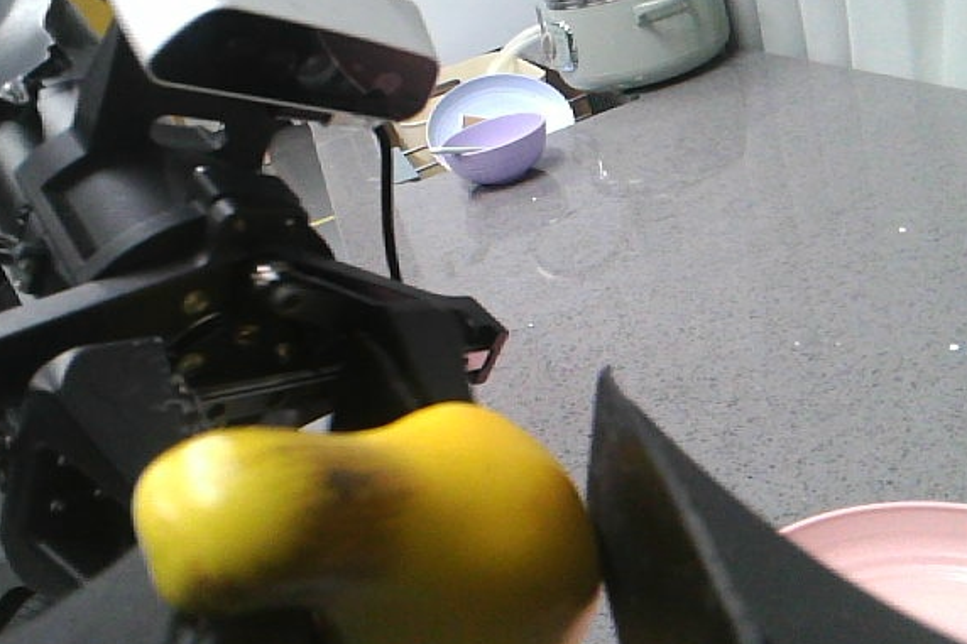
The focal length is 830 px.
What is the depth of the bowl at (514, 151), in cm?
95.5
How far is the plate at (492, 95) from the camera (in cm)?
118.9
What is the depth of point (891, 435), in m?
0.439
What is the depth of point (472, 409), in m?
0.104
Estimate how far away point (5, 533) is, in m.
0.152
